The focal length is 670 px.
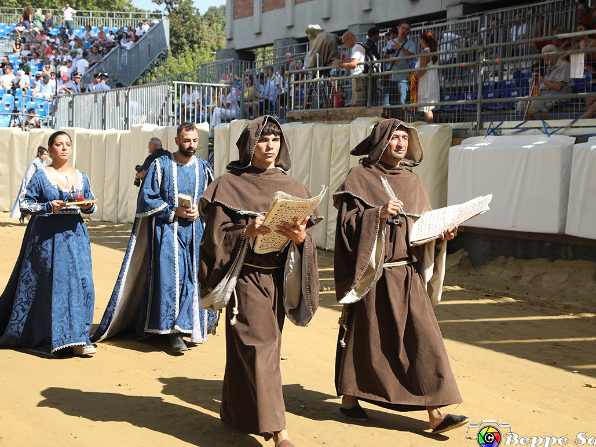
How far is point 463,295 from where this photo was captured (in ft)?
30.9

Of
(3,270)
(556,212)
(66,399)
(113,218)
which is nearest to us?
(66,399)

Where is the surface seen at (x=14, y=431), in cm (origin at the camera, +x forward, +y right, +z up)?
(444, -187, -137)

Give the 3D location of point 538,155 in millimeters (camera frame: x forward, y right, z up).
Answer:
(9002, 3285, 930)

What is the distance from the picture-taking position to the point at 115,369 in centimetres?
590

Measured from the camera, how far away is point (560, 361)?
633 centimetres

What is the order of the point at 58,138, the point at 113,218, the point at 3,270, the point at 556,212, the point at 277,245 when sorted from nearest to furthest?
the point at 277,245
the point at 58,138
the point at 556,212
the point at 3,270
the point at 113,218

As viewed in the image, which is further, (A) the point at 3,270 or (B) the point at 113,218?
(B) the point at 113,218

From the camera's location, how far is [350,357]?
455 centimetres

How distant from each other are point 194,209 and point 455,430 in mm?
3230

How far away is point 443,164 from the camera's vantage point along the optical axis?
34.8ft

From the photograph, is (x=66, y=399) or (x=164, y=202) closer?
(x=66, y=399)

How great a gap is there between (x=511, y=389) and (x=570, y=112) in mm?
5502

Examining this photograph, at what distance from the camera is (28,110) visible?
2378cm

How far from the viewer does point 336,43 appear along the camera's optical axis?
14328 millimetres

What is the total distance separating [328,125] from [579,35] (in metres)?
5.07

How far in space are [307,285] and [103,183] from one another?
15382 mm

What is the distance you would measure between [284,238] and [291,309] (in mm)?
463

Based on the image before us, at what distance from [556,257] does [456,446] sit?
583cm

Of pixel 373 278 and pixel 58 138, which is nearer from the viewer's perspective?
pixel 373 278

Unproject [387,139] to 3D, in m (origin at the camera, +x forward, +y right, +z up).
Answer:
(4.62, 0.62, 0.58)

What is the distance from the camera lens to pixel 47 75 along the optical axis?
27540 mm

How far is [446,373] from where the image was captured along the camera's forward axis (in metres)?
4.37
